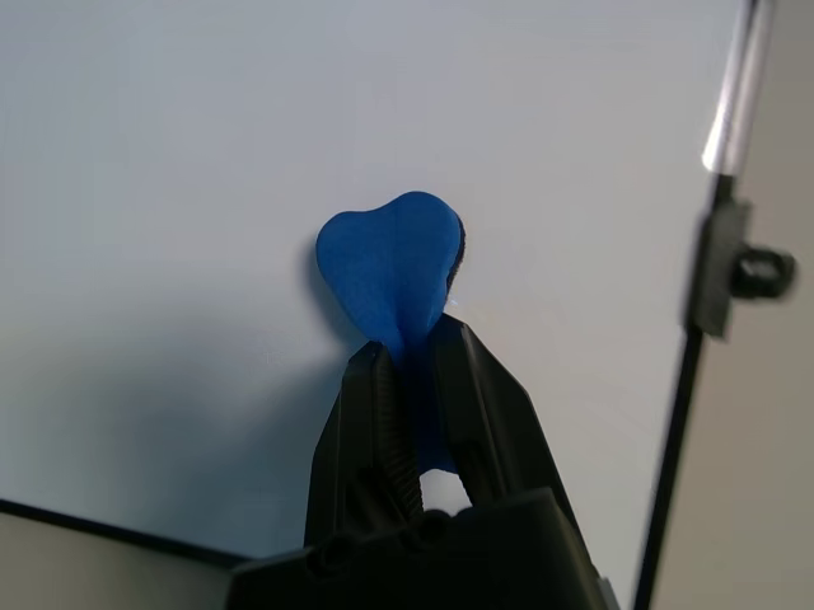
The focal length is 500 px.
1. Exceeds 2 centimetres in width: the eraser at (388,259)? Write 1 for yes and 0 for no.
1
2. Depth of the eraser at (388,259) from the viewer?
about 13.0 centimetres
